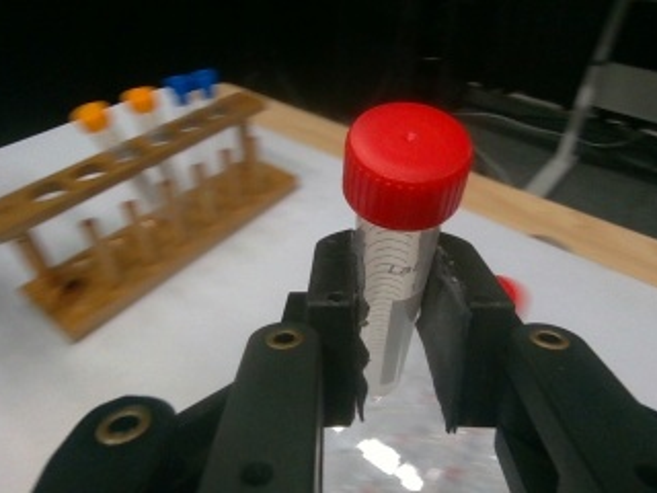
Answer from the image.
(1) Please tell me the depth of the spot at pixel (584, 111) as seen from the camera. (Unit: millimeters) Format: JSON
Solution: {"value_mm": 1468}
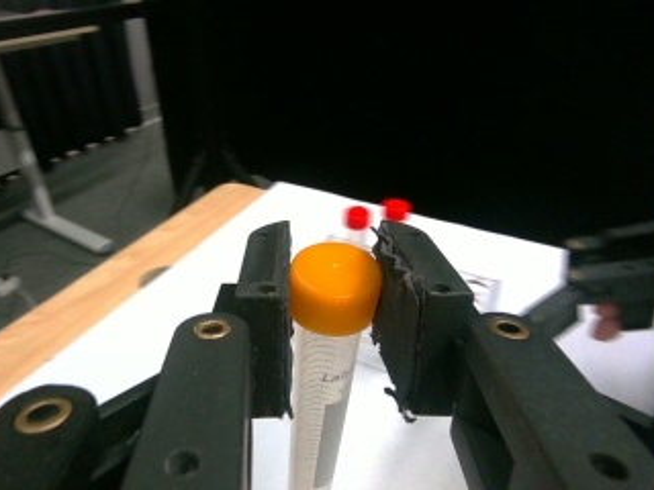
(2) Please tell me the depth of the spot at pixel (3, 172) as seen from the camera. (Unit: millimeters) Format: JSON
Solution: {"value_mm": 1510}
